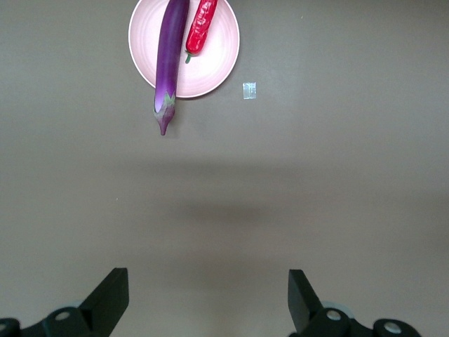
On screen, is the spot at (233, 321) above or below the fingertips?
below

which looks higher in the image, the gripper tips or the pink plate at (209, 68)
the pink plate at (209, 68)

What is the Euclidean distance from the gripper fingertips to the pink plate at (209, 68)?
0.429 m

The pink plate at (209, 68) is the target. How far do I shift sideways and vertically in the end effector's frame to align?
left by 0.023 m, then up by 0.224 m

